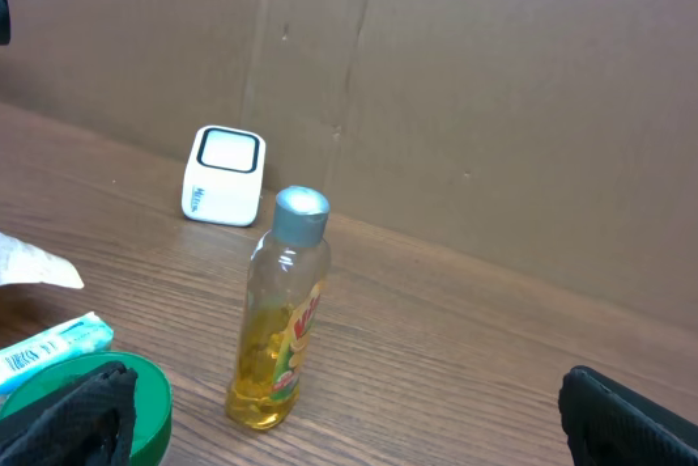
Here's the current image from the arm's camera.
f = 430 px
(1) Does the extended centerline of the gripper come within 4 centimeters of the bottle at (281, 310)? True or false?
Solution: False
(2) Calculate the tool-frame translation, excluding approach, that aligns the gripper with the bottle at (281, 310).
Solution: Left: 4.5 centimeters and down: 7.3 centimeters
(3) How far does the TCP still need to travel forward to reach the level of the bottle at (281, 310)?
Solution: Approximately 13.1 centimeters
